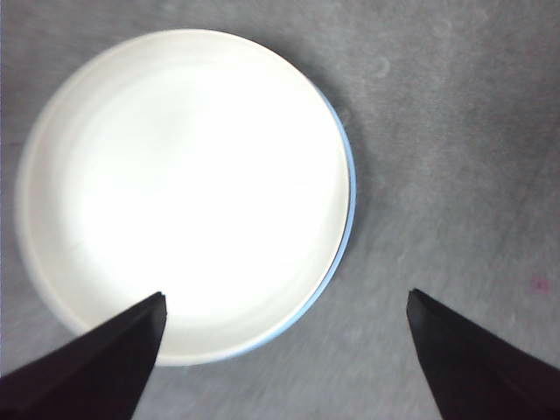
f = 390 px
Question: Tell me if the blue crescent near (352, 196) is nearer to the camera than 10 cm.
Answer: no

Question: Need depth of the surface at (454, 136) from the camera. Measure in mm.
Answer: 255 mm

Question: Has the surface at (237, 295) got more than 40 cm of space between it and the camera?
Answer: no

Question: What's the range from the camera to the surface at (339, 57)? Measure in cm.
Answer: 27.2 cm

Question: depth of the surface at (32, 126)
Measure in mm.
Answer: 297 mm

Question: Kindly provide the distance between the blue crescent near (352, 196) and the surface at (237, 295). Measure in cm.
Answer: 9.7 cm

